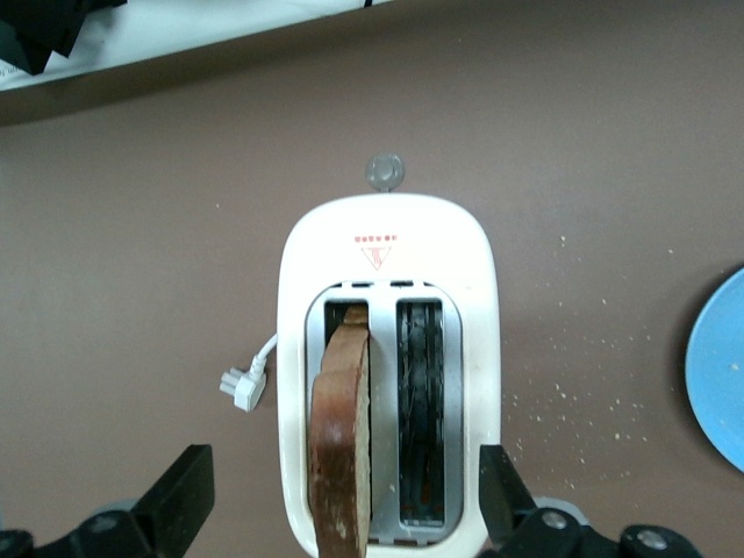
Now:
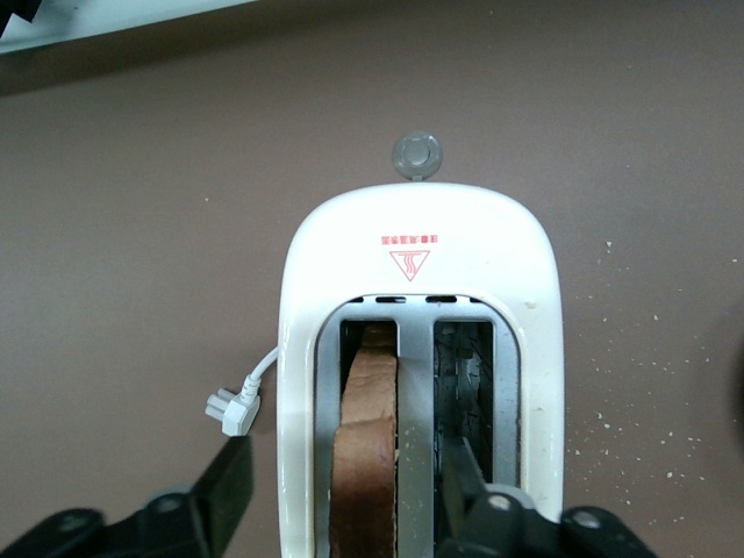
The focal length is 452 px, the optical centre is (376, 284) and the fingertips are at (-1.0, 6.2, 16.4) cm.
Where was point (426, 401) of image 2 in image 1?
[391, 364]
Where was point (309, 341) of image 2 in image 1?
[300, 319]
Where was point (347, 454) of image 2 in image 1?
[323, 390]
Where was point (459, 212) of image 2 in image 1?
[414, 216]
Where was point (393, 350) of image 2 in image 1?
[366, 325]
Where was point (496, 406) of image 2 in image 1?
[445, 366]
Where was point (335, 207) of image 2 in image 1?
[319, 214]
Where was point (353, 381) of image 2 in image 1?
[332, 345]
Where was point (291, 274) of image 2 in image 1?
[285, 268]
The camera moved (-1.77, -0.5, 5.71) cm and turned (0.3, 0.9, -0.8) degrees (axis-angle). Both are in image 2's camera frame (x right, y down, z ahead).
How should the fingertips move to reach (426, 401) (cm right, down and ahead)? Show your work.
Match in image 1: (391, 364)
Lens distortion: small
With the camera's turn undone = (391, 364) rotated by (-0.3, -0.9, 0.8) degrees = (383, 367)
Parallax in x = 383 - 426 = -43 px
Pixels from centre = 383 - 376 = 7 px
Depth = (focal length * move right - pixels from centre * move ahead) / parallax = (452 * (-1.77) - 7 * 5.71) / (-43) = (-800.04 - 39.97) / (-43) = -840.01 / (-43) = 19.5 cm
Right of the camera = (x - centre x) * depth / focal length = (426 - 376) * 19.5 / 452 = 2.2 cm
Down from the camera = (y - centre y) * depth / focal length = (401 - 284) * 19.5 / 452 = 5.0 cm
Offset = (right, down, depth) - fingertips = (2.2, 5.0, 19.5) - (-1.0, 6.2, 16.4) = (3.2, -1.2, 3.1) cm
If I closed now, would that point be between the fingertips? no
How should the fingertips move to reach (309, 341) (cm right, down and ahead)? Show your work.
Match in image 1: (300, 319)
Lens distortion: small
With the camera's turn undone = (300, 319) rotated by (-0.3, -0.9, 0.8) degrees = (292, 320)
Parallax in y = 320 - 341 = -21 px
Pixels from centre = 320 - 284 = 36 px
Depth = (focal length * move down - pixels from centre * move ahead) / parallax = (452 * (-0.5) - 36 * 5.71) / (-21) = (-226 - 205.56) / (-21) = -431.56 / (-21) = 20.6 cm
Right of the camera = (x - centre x) * depth / focal length = (309 - 376) * 20.6 / 452 = -3.1 cm
Down from the camera = (y - centre y) * depth / focal length = (341 - 284) * 20.6 / 452 = 2.6 cm
Offset = (right, down, depth) - fingertips = (-3.1, 2.6, 20.6) - (-1.0, 6.2, 16.4) = (-2.1, -3.6, 4.2) cm
If I closed now, would that point be between the fingertips? no
